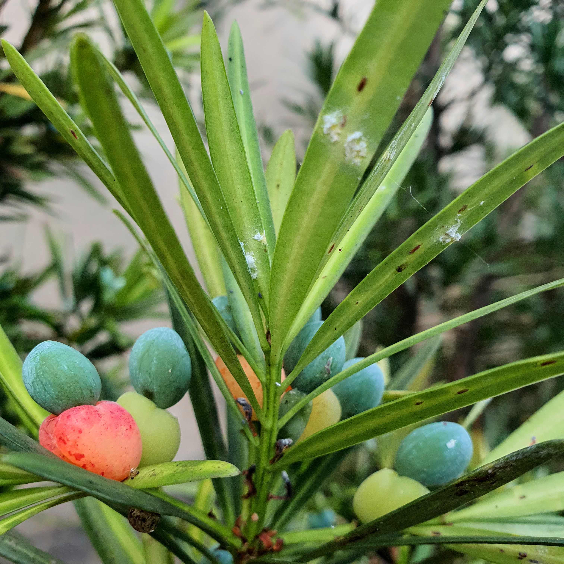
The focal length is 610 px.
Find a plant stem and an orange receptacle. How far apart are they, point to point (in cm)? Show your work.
Plant stem: pixel (265, 450), depth: about 8.9 cm
Orange receptacle: pixel (236, 385), depth: about 9.7 cm
Offset in the image plane: about 0.9 cm
Depth offset = 9.7 - 8.9 = 0.8 cm
Straight-line distance = sqrt(offset in the image plane^2 + depth offset^2) = sqrt(0.9^2 + 0.8^2) = 1.2 cm
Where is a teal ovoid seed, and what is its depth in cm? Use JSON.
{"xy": [160, 366], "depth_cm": 8.9}
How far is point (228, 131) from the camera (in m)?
0.08
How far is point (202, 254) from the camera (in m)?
0.11
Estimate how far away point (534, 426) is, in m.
0.10
